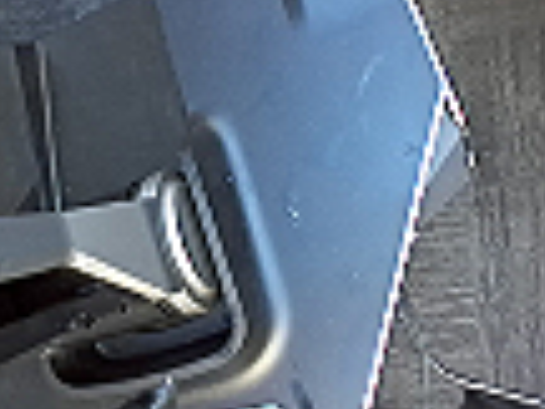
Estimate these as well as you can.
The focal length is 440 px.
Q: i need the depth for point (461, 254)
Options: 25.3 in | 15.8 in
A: 25.3 in
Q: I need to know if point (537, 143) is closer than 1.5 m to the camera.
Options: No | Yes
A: Yes
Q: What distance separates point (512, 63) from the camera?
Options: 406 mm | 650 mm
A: 650 mm
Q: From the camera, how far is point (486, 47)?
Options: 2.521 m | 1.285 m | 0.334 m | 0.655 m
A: 0.655 m
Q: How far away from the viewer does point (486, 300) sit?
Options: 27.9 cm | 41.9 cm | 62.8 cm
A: 62.8 cm
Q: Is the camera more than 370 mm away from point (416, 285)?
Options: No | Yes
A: Yes
